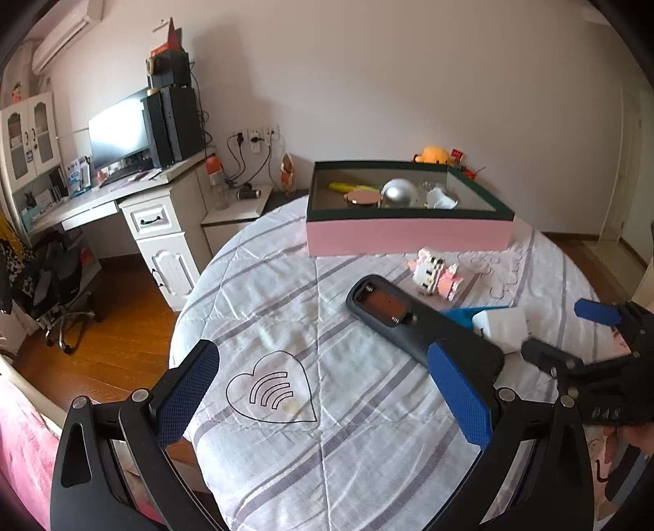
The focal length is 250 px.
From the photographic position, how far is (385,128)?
1.17 metres

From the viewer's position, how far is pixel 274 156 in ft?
4.11

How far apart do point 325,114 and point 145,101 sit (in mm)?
891

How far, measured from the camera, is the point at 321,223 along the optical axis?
0.28 meters

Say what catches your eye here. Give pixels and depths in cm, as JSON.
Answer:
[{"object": "pink-and-white block toy", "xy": [435, 274], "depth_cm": 21.8}, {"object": "pink box", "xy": [409, 237], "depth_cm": 28.2}, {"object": "desk", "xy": [123, 196], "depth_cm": 80.3}, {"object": "white plug charger", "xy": [501, 327], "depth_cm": 16.3}, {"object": "dark grey remote", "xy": [409, 323], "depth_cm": 18.7}]

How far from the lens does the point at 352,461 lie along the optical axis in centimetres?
12.0

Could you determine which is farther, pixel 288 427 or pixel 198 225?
pixel 198 225

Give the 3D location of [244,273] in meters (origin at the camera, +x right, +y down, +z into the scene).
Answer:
(-0.086, 0.005, 0.276)

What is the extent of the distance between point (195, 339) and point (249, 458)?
0.394ft

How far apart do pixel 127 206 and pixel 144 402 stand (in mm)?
1106

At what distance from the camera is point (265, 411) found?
0.497ft

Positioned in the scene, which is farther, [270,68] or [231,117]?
[231,117]

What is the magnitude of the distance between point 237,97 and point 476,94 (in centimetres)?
135.0

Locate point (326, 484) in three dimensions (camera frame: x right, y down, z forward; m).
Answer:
(0.003, 0.128, 0.109)

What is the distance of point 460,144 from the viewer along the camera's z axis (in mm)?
1197

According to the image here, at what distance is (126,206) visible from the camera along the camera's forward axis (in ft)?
2.65

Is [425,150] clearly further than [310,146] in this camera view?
No

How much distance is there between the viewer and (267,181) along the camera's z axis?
4.374 ft
